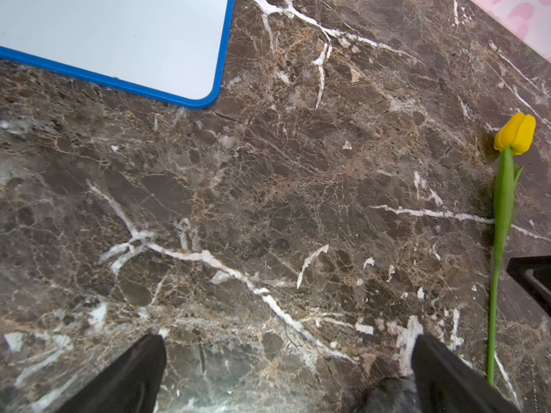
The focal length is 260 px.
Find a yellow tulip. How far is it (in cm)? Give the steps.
Position in the image: (517, 133)
Endpoints: (511, 147), (520, 113)
Size in pixels = √((520 − 511)² + (147 − 113)²) = 35 px
Physical size ≈ 4.0 cm
Distance from the camera = focal length × physical size / size in pixels = 260 × 4.0 / 35 = 29.7 cm
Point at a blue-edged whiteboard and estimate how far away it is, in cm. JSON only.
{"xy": [127, 27], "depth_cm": 19.7}
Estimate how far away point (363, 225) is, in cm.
23.7
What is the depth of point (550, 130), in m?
0.376
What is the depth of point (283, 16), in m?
0.251
